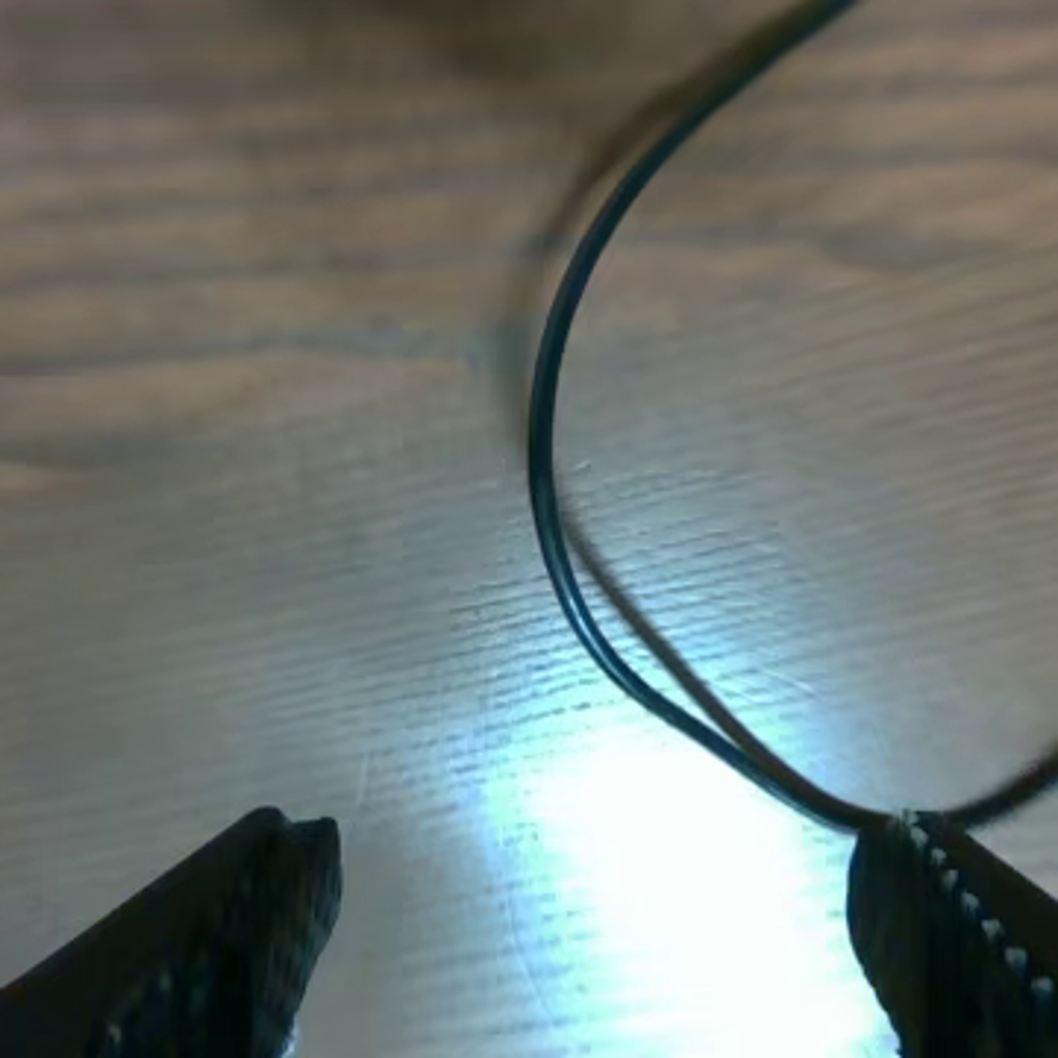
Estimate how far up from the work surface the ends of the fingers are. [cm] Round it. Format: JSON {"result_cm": 12}
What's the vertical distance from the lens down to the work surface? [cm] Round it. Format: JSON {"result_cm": 20}
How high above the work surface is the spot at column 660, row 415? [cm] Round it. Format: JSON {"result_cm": 0}
